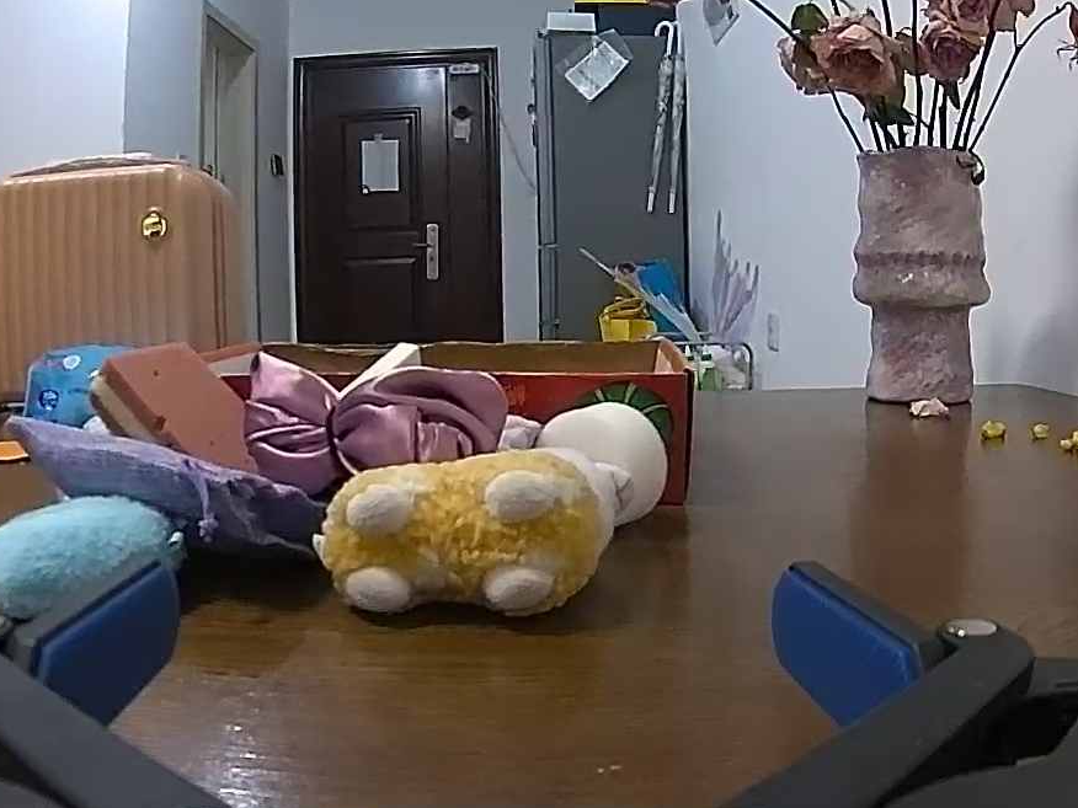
Q1. If the arm on the image's left takes whichever of the two is further left, which does it take, the blue toy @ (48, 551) or the yellow plush?
A1. the blue toy

Q2. To carry something from the yellow plush over to the blue toy, which direction in the camera image does the arm travel, right or left?
A2. left

Q3. To slide the blue soft packet @ (55, 385) to the nearest side edge of the photo, which way should it move, right or left?
A3. left

Q4. Suppose the blue soft packet @ (55, 385) and the yellow plush traded spots. Would the blue soft packet @ (55, 385) then be farther from the camera than the yellow plush?
A4. no

